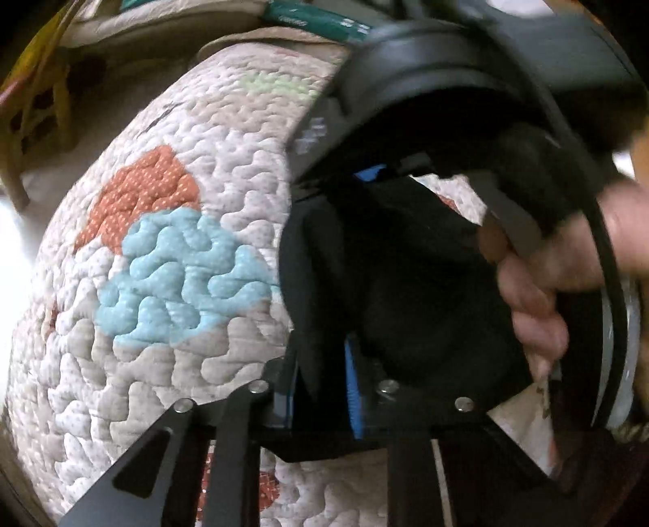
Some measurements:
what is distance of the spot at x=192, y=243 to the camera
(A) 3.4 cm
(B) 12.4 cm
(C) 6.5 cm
B
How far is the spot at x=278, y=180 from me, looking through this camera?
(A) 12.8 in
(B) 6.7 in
B
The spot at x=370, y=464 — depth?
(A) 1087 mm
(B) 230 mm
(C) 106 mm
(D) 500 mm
C
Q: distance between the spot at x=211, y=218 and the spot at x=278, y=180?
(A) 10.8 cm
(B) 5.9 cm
B
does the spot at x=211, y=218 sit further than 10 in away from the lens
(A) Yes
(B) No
B
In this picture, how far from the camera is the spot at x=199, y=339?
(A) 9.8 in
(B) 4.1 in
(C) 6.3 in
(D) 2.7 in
B
